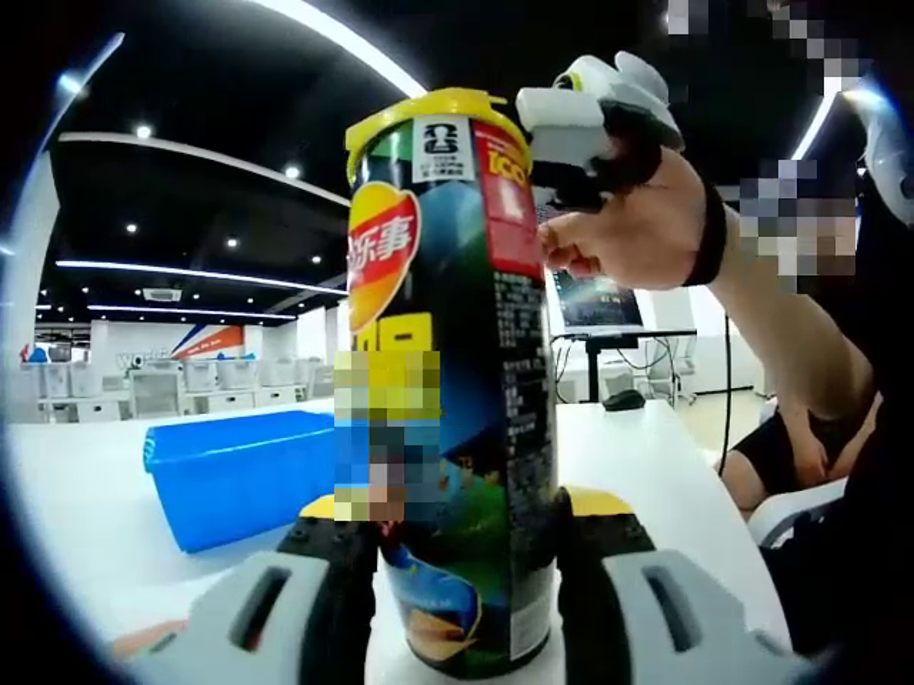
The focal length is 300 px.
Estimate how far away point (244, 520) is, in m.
0.15
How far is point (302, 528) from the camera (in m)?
0.07
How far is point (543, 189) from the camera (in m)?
0.14
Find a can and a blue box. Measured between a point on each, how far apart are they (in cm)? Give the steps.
Can: at (446, 257), depth ≈ 6.9 cm
Blue box: at (236, 478), depth ≈ 15.4 cm
Offset across the image ≈ 19.9 cm
Depth offset = 15.4 − 6.9 = 8.5 cm
Straight-line distance = √(offset across the image² + depth offset²) = √(19.9² + 8.5²) = 21.6 cm
